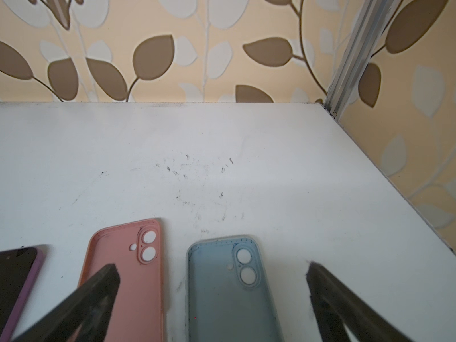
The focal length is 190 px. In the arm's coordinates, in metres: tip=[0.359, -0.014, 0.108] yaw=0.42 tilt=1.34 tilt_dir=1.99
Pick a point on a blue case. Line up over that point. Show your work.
Blue case: pixel (227, 295)
Going straight down, the gripper lands at: (210, 330)
Offset right in the image ≈ 0.016 m
Offset up in the image ≈ 0.023 m
Image right, in the arm's axes = (cos(yaw), sin(yaw)) = (cos(0.42), sin(0.42)) = (0.913, 0.408)
Image up, in the arm's axes = (-sin(yaw), cos(yaw)) = (-0.408, 0.913)
Move = offset right * image right + offset up * image up = 0.016 * (0.913, 0.408) + 0.023 * (-0.408, 0.913) = (0.005, 0.028) m
New position = tip + move = (0.359, -0.014) + (0.005, 0.028) = (0.364, 0.014) m
Distance to move = sqrt(0.005^2 + 0.028^2) = 0.028 m
Lined up to begin with (within 0.02 m)? 0.028 >= 0.02, so no
